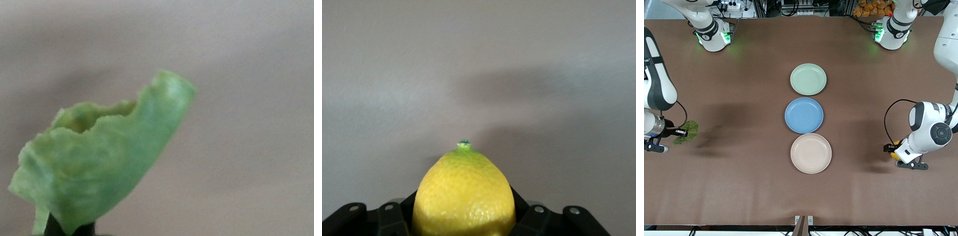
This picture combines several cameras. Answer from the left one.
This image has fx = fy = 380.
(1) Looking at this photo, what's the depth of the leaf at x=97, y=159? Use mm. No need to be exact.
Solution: 138 millimetres
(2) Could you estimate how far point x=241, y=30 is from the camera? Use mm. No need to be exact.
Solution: 269 millimetres
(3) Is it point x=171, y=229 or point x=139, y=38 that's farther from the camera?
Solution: Point x=171, y=229
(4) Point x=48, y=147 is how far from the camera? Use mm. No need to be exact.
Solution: 139 millimetres
